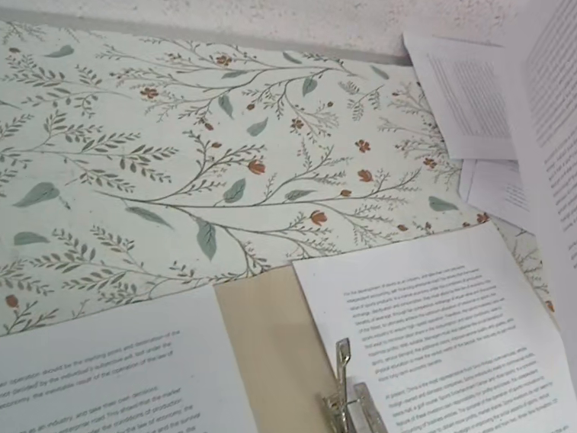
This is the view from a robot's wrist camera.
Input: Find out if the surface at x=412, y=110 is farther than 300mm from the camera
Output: yes
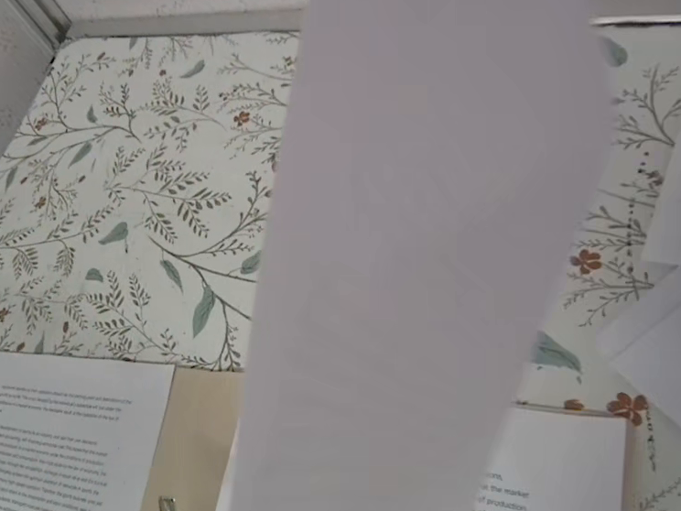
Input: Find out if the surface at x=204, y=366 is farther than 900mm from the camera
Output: no
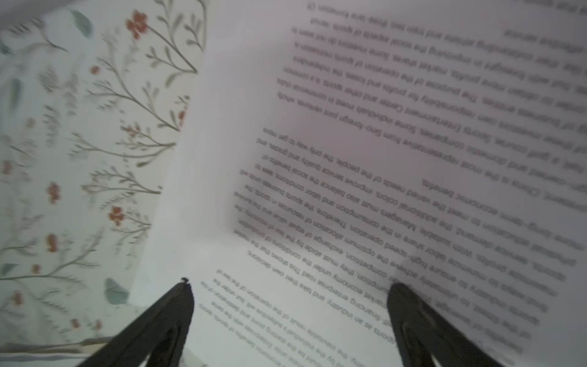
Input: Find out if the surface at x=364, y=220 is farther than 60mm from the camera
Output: yes
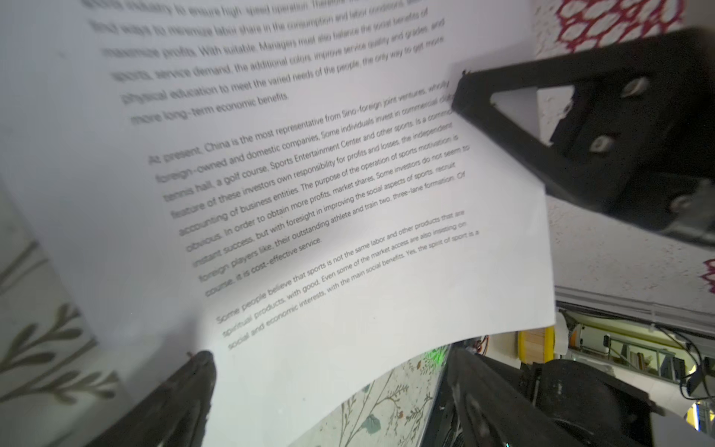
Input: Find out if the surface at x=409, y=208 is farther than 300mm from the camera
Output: no
